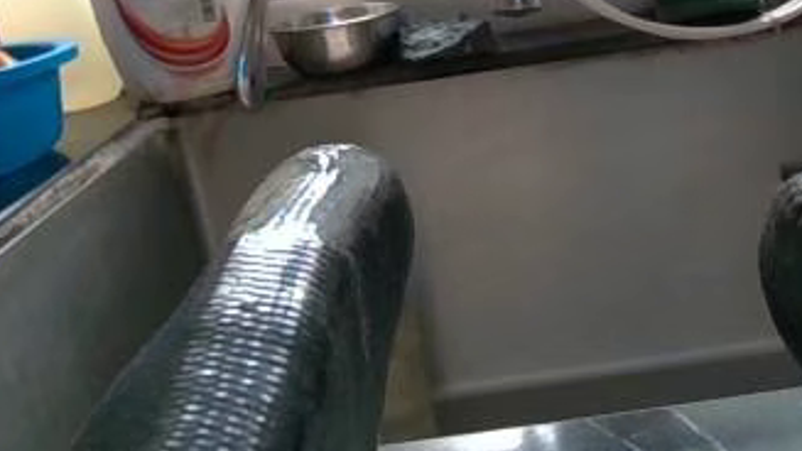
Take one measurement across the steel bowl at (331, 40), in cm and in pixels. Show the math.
Actual span: about 7.0 cm
Edge pixels: (281, 49), (397, 30)
Span in the image = sqrt((397 - 281)^2 + (49 - 30)^2) = 118 px
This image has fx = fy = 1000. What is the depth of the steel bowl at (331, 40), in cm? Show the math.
Depth = focal length * actual span / span in the image = 1000 * 7.0 / 118 = 59.3 cm
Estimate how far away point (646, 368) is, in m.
0.638
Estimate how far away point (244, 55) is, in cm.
59.1
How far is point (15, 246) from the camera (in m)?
0.412
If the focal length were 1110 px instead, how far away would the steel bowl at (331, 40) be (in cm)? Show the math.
Depth = focal length * actual span / span in the image = 1110 * 7.0 / 118 = 65.8 cm
